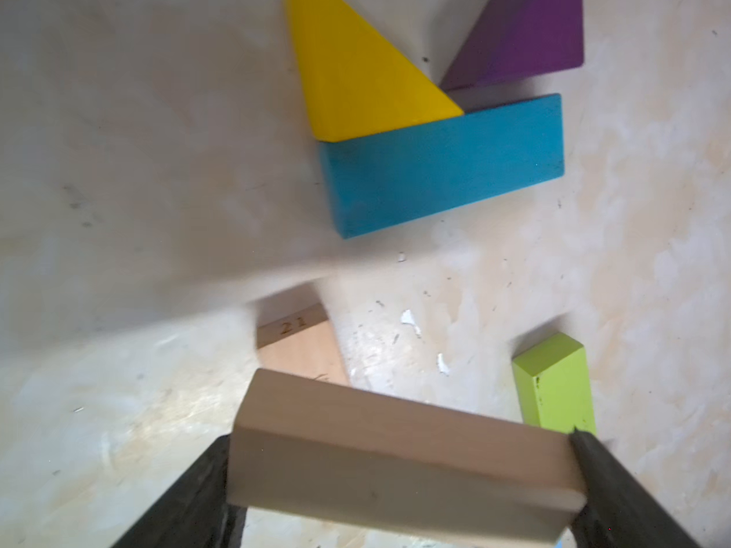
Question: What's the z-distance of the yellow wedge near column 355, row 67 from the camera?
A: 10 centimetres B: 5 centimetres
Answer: A

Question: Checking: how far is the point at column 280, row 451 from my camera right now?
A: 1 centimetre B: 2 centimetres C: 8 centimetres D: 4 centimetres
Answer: C

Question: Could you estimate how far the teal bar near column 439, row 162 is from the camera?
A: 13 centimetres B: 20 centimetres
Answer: A

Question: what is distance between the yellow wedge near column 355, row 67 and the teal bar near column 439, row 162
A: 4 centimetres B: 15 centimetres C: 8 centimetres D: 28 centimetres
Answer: A

